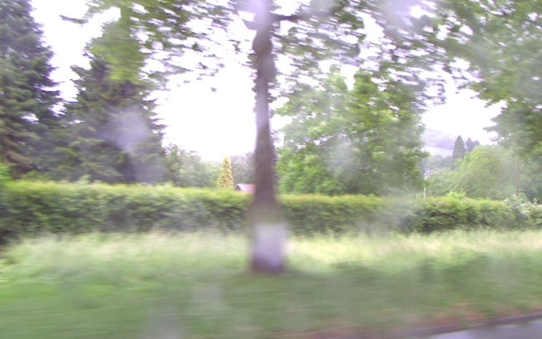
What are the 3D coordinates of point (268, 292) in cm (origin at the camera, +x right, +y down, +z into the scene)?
(-4, 161, 759)

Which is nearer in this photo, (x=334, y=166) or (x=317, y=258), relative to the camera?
(x=317, y=258)

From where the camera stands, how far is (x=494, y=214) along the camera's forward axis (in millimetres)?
35129

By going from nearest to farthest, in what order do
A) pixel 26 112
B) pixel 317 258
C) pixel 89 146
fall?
pixel 317 258
pixel 26 112
pixel 89 146

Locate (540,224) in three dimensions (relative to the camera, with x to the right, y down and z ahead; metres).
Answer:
(18.74, 3.70, 39.57)

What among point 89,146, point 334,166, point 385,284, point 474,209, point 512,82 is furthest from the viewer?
point 89,146

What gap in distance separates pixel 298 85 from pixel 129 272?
277 inches

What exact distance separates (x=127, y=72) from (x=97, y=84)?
26.0 metres

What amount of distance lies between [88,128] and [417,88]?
2981 cm

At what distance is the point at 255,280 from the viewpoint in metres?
8.42

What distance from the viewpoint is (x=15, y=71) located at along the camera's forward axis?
130 ft

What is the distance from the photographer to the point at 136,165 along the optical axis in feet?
137

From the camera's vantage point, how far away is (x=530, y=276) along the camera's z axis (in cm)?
1021

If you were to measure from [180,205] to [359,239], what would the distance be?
7665 millimetres

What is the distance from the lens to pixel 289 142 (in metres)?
36.1

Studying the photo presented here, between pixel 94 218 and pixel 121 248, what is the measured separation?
168 inches

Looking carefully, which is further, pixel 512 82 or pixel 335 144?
pixel 335 144

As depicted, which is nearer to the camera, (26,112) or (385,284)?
(385,284)

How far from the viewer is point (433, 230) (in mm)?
30394

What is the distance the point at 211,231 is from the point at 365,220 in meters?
10.5

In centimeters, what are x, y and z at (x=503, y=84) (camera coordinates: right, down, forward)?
(648, -224, 1605)

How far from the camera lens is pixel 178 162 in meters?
52.3

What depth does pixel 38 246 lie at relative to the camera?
1768 cm
